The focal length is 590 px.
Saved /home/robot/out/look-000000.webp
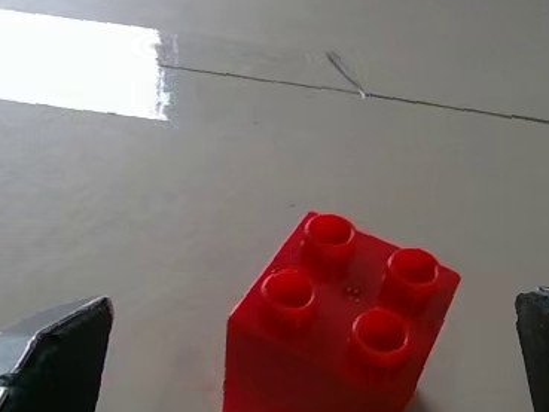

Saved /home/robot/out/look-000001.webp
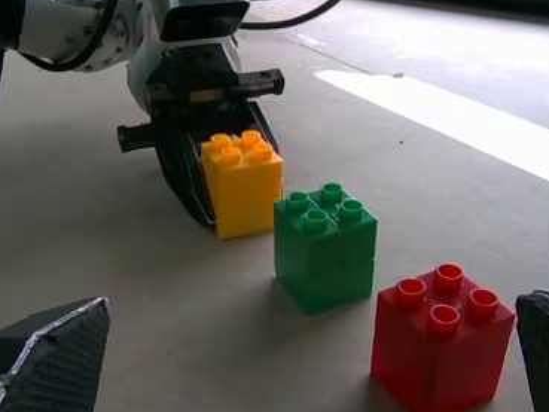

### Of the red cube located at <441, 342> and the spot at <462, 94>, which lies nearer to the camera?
the red cube located at <441, 342>

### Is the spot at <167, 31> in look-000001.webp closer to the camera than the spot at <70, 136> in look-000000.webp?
no

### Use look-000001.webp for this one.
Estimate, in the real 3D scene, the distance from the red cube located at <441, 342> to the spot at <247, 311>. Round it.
~9 centimetres

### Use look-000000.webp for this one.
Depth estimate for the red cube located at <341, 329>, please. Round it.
~10 centimetres

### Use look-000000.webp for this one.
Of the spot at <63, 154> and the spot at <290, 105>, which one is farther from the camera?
the spot at <290, 105>

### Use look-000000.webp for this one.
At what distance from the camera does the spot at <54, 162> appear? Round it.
~17 centimetres

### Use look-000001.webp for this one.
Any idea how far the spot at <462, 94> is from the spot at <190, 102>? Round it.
~21 centimetres

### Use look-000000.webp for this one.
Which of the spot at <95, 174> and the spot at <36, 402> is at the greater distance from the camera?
the spot at <95, 174>

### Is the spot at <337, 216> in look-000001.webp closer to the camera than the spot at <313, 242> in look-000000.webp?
no

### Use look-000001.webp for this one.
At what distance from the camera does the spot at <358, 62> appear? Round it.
~50 centimetres

